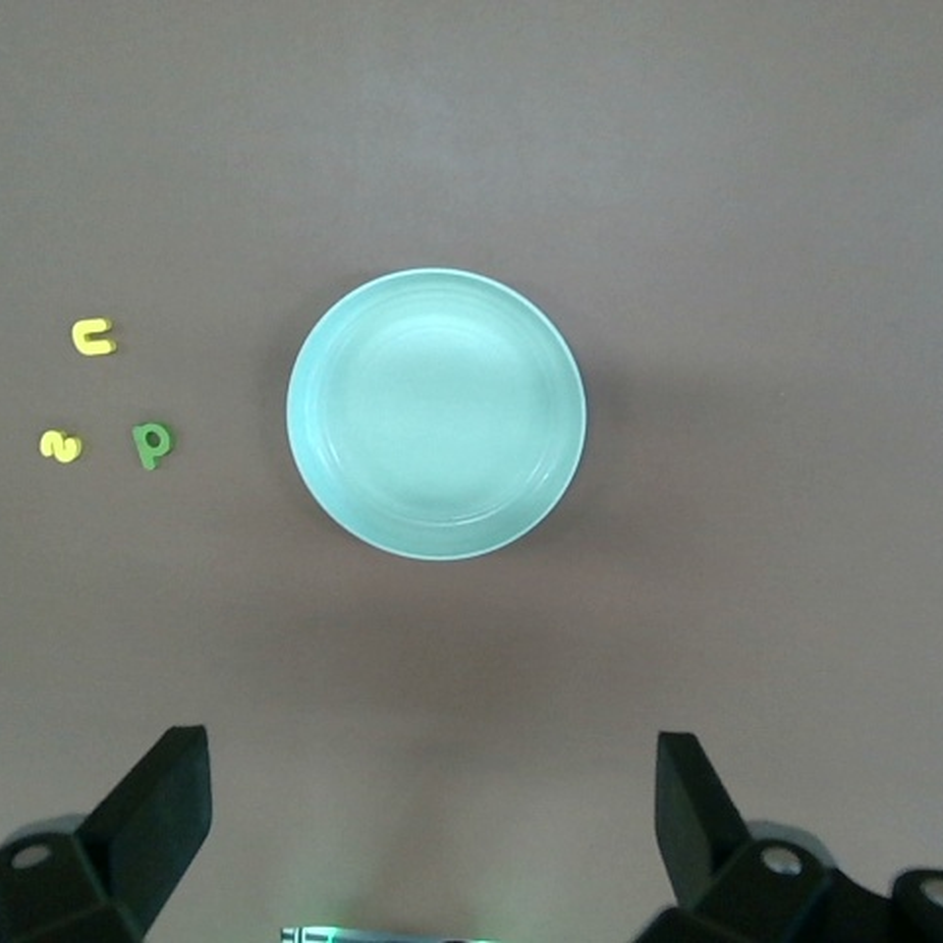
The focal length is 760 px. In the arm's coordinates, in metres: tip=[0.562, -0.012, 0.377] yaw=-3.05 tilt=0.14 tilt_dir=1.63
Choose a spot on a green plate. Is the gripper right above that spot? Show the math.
Green plate: pixel (435, 417)
Spot straight below the gripper: (470, 421)
Gap right in the picture ≈ -0.025 m
Gap up in the picture ≈ 0.003 m
Picture right, in the arm's axes = (cos(yaw), sin(yaw)) = (cos(-3.05), sin(-3.05)) = (-0.996, -0.091)
Picture up, in the arm's axes = (-sin(yaw), cos(yaw)) = (0.091, -0.996)
Move = gap right × picture right + gap up × picture up = -0.025 × (-0.996, -0.091) + 0.003 × (0.091, -0.996) = (0.025, -0.001) m
Target = tip + move = (0.562, -0.012) + (0.025, -0.001) = (0.587, -0.013) m
Distance to move = √(0.025² + (-0.001)²) = 0.025 m
Lined up (within 0.02 m)? 0.025 ≥ 0.02, so no
